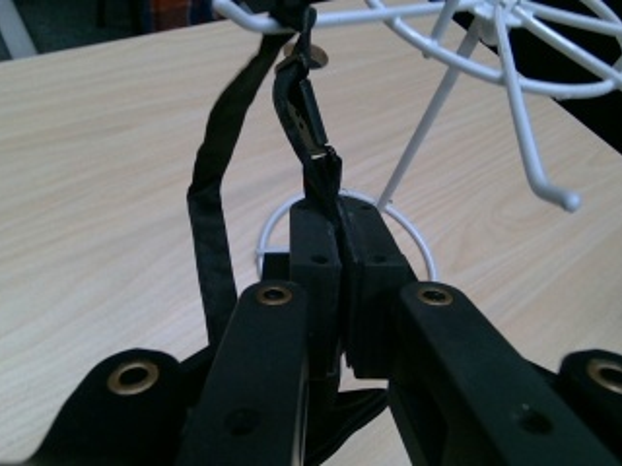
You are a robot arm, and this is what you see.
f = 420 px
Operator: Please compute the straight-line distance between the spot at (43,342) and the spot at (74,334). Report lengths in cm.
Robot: 1.7 cm
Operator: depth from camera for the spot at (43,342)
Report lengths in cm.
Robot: 24.5 cm
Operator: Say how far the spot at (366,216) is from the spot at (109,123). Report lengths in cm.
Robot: 31.1 cm
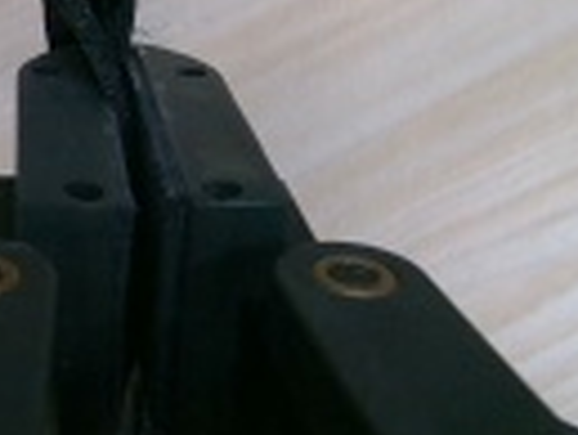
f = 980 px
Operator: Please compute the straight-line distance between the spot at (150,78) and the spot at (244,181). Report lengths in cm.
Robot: 3.0 cm
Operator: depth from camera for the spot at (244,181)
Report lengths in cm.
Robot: 9.1 cm
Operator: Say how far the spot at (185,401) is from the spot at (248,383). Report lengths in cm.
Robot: 0.6 cm
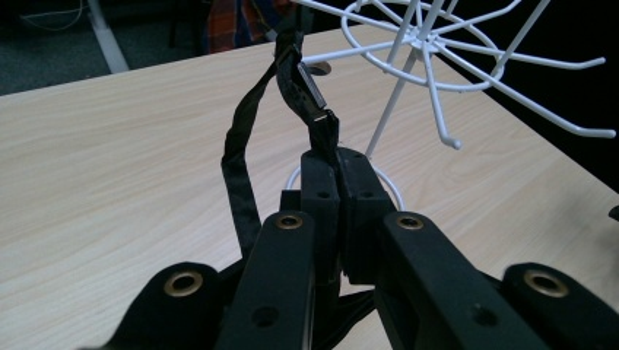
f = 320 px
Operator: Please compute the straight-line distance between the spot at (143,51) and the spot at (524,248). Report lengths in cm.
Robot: 160.7 cm
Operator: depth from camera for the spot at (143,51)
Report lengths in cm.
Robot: 143.6 cm
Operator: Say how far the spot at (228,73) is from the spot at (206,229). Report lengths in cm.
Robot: 25.2 cm
